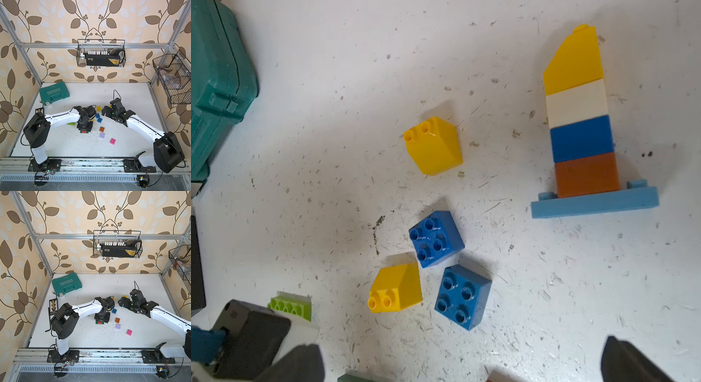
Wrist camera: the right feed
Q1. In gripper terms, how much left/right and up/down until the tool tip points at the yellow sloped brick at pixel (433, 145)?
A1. That's 20 millimeters to the left and 22 millimeters up.

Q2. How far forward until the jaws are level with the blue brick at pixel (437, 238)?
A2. The blue brick at pixel (437, 238) is 120 millimeters ahead.

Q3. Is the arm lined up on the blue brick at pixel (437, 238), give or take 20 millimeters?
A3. No

